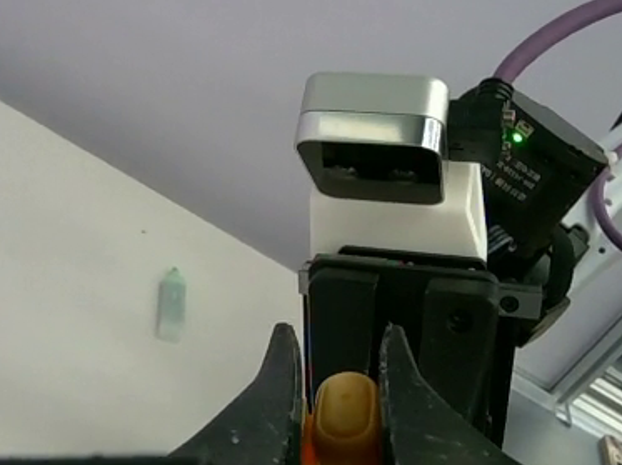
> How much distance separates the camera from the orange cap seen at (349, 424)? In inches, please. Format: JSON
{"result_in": 4.2}
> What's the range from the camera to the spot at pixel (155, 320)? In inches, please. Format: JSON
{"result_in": 25.2}
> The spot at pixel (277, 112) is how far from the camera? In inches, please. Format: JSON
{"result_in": 32.1}
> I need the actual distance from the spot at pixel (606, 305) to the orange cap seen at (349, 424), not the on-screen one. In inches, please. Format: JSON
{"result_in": 31.2}
